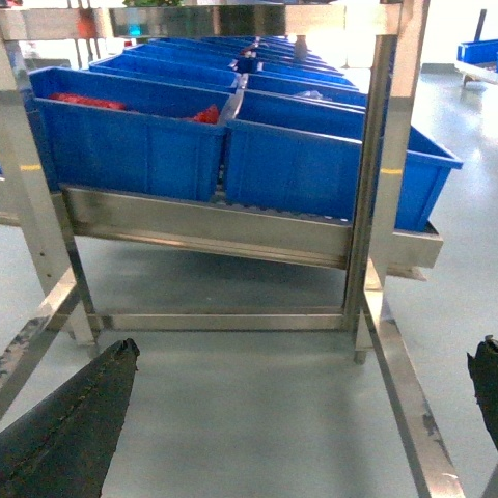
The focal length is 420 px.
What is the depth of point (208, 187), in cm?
85.4
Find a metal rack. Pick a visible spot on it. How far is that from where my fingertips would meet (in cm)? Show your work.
Where the fingertips would meet: pixel (300, 352), depth ≈ 10.1 cm
Metal rack: pixel (365, 246), depth ≈ 75.1 cm
Forward = object depth − fingertip depth = 75.1 − 10.1 = 65.0 cm
Right of the fingertips ≈ 17.6 cm
Down from the fingertips ≈ -4.4 cm
Straight-line distance = √(forward² + right² + down²) = √(65.0² + 17.6² + (-4.4)²) = 67.5 cm
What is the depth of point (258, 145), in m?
0.813
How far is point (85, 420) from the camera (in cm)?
8.1
